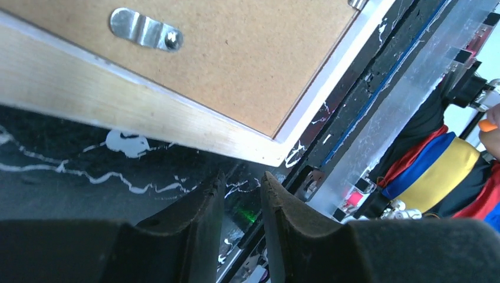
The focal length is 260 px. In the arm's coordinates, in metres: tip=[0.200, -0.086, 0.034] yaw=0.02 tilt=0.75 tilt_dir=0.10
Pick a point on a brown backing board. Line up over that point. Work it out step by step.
Brown backing board: pixel (243, 65)
Where the gripper would land: (223, 158)
Error right in the image ≈ 0.008 m
Error up in the image ≈ 0.065 m
Image right, in the arm's axes = (cos(yaw), sin(yaw)) = (cos(0.02), sin(0.02)) = (1.000, 0.020)
Image up, in the arm's axes = (-sin(yaw), cos(yaw)) = (-0.020, 1.000)
Move = error right × image right + error up × image up = 0.008 × (1.000, 0.020) + 0.065 × (-0.020, 1.000) = (0.007, 0.065) m
Target = tip + move = (0.200, -0.086) + (0.007, 0.065) = (0.207, -0.021) m
Distance to move = √(0.007² + 0.065²) = 0.065 m
Lined up already (within 0.02 m)? 0.065 ≥ 0.02, so no
